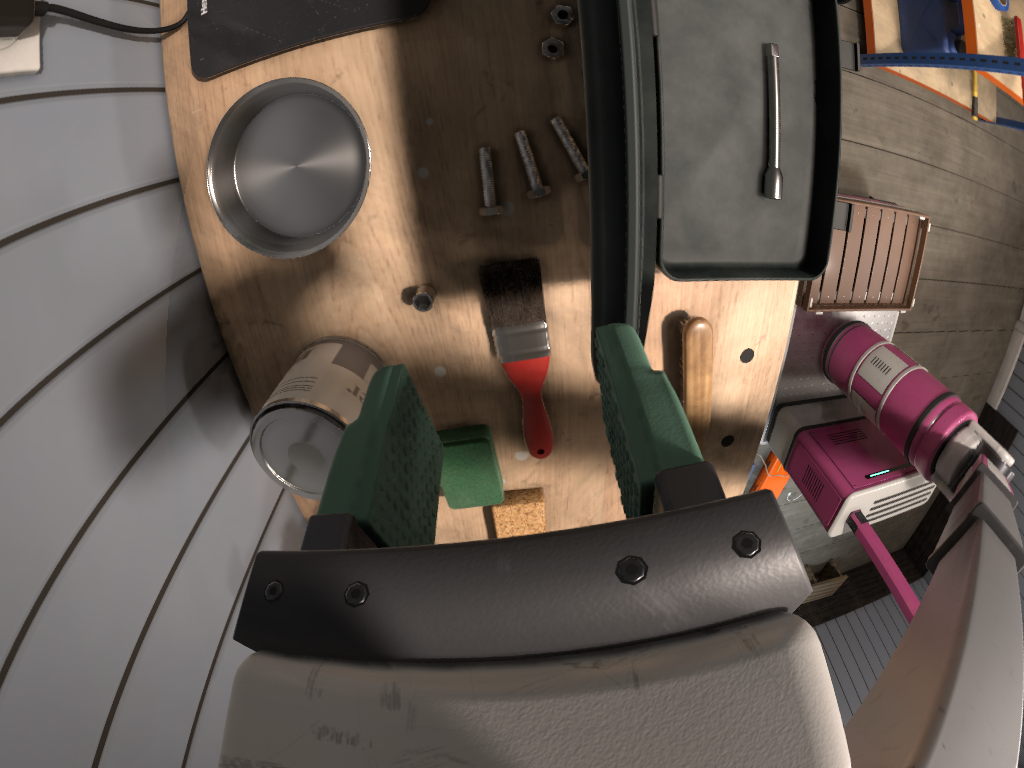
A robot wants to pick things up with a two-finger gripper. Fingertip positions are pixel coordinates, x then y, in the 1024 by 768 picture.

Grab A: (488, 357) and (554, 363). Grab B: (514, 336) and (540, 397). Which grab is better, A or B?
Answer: A

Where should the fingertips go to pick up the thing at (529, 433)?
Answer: [[490, 355], [556, 345]]

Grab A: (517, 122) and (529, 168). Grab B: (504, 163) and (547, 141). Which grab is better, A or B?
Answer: B

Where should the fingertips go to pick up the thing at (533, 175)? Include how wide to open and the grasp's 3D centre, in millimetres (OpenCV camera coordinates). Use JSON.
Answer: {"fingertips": [[510, 166], [548, 158]], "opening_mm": 32, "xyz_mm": [14, -181, 329]}

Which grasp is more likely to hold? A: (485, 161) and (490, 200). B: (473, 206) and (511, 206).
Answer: B

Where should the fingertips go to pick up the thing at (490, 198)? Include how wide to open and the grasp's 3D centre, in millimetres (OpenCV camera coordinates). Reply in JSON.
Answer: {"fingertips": [[467, 182], [508, 180]], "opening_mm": 33, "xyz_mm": [-20, -167, 336]}

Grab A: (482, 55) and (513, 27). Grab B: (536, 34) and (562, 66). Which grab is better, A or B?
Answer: B

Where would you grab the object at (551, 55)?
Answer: [[532, 53], [571, 46]]

